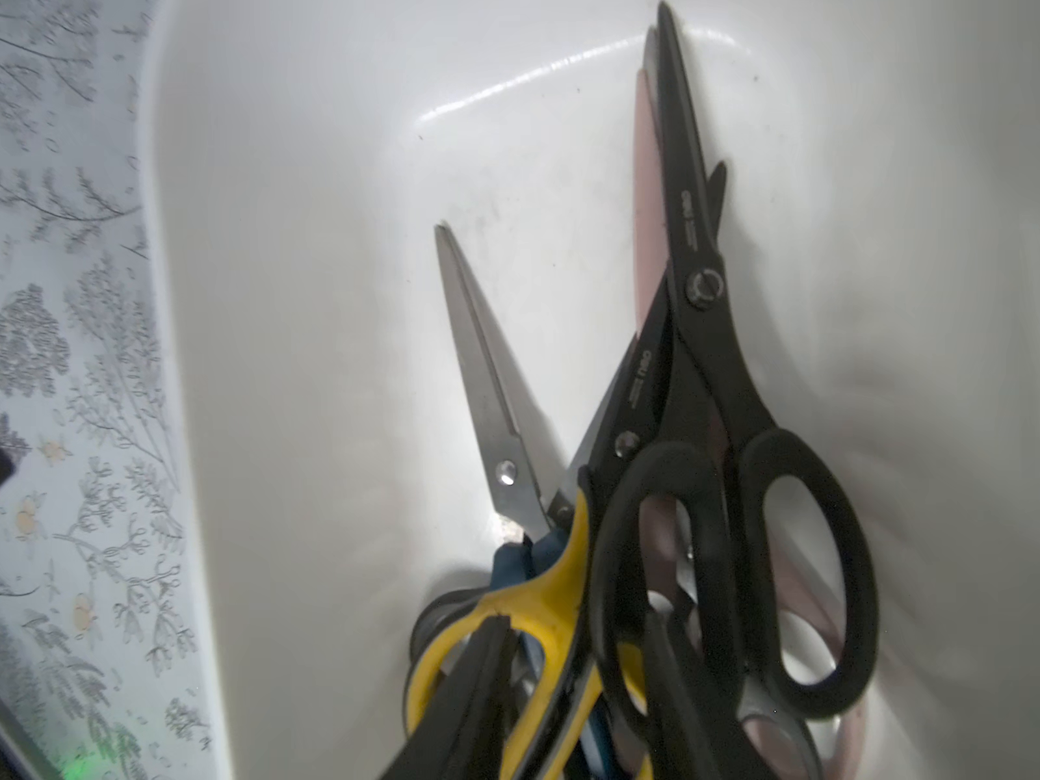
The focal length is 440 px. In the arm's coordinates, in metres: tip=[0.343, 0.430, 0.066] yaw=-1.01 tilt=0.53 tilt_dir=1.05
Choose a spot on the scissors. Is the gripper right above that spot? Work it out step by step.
Scissors: pixel (688, 350)
Going straight down, the gripper lands at: (584, 628)
Error right in the picture: about 0.022 m
Error up in the picture: about 0.059 m
Picture right, in the arm's axes = (cos(yaw), sin(yaw)) = (cos(-1.01), sin(-1.01)) = (0.532, -0.847)
Picture up, in the arm's axes = (-sin(yaw), cos(yaw)) = (0.847, 0.532)
Move = error right * picture right + error up * picture up = 0.022 * (0.532, -0.847) + 0.059 * (0.847, 0.532) = (0.062, 0.013) m
Target = tip + move = (0.343, 0.430) + (0.062, 0.013) = (0.405, 0.443) m
Length of the move = sqrt(0.062^2 + 0.013^2) = 0.063 m
Lined up (within 0.02 m)? 0.063 >= 0.02, so no
